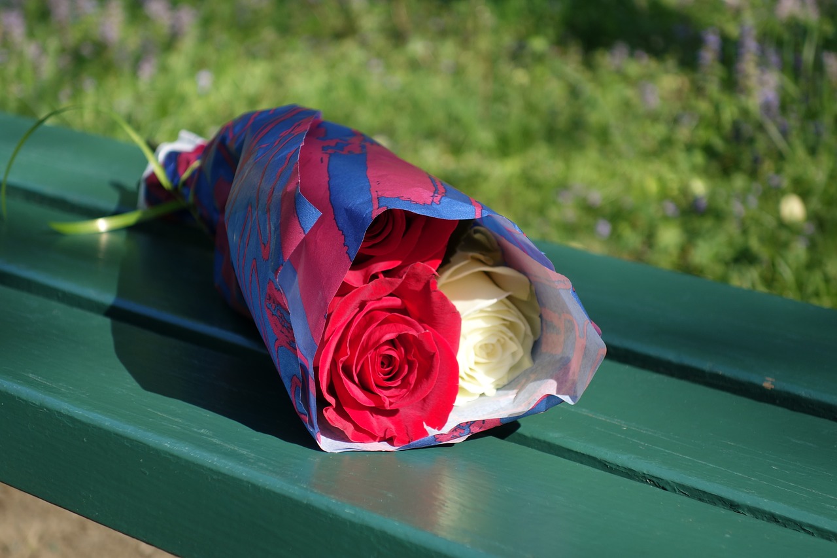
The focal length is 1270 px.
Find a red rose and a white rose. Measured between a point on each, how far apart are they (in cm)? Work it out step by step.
Red rose: at (389, 358), depth: about 58.0 cm
White rose: at (490, 316), depth: about 61.1 cm
Offset across the image: about 5.1 cm
Depth offset = 61.1 - 58.0 = 3.1 cm
Total distance = sqrt(offset across the image^2 + depth offset^2) = sqrt(5.1^2 + 3.1^2) = 6.0 cm
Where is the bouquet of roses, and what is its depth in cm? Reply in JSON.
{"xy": [377, 283], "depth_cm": 57.5}
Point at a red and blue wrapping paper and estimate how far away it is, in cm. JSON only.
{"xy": [317, 236], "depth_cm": 56.9}
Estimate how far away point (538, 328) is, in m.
0.62
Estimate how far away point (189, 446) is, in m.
0.56
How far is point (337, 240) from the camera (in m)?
0.56
